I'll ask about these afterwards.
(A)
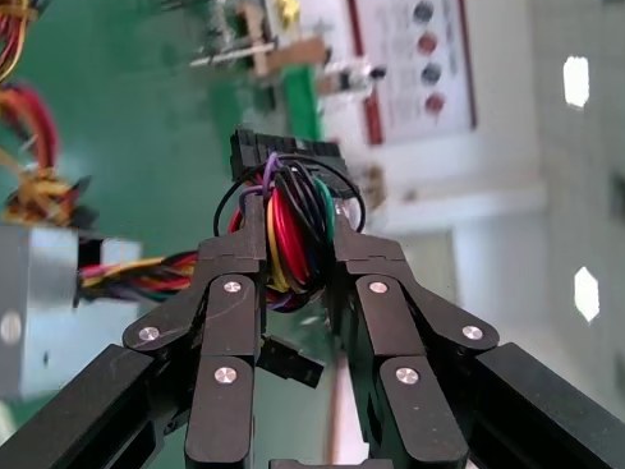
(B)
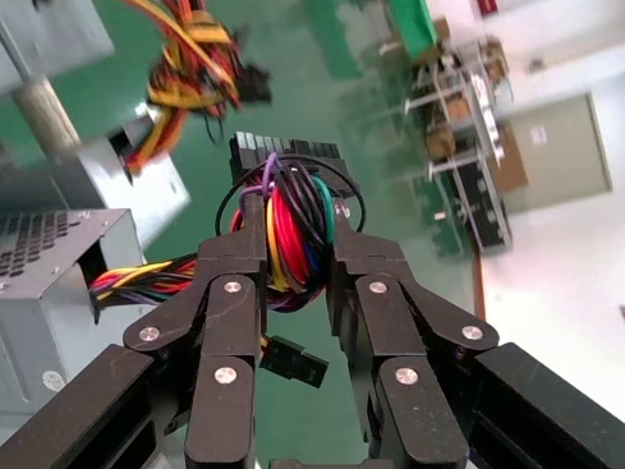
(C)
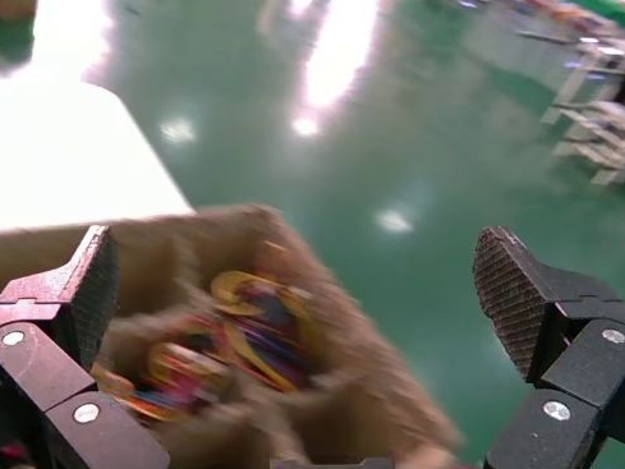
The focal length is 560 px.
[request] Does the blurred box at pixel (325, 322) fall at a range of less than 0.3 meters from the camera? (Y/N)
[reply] N
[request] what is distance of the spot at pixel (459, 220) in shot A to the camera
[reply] 7.57 meters
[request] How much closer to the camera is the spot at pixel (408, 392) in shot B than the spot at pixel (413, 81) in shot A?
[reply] 7.07 meters
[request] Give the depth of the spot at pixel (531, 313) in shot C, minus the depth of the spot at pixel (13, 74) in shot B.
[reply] -0.13 meters
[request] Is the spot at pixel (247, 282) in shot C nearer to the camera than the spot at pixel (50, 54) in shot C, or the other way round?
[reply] The spot at pixel (247, 282) in shot C
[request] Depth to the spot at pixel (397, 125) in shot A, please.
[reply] 7.38 meters
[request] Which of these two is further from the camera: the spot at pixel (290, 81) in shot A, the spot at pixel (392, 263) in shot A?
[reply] The spot at pixel (290, 81) in shot A
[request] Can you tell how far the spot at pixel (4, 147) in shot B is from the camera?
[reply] 0.38 meters
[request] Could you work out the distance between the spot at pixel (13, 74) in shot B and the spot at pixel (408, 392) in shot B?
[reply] 0.25 meters
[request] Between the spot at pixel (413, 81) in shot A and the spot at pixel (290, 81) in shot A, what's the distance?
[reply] 2.16 meters
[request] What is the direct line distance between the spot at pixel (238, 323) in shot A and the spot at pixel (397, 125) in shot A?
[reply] 7.50 meters
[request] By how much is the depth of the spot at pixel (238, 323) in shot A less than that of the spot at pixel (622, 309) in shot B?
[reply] 6.34 meters
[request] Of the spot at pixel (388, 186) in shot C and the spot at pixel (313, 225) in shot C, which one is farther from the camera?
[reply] The spot at pixel (388, 186) in shot C
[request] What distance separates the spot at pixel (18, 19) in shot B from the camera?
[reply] 0.26 meters
